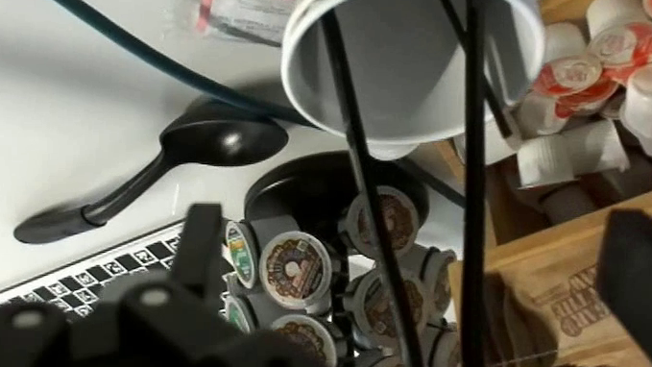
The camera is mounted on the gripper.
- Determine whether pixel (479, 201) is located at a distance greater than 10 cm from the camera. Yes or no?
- yes
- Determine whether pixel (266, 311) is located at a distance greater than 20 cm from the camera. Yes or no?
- yes
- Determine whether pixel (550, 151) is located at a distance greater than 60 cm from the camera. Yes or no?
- no
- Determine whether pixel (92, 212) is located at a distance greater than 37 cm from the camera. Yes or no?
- yes
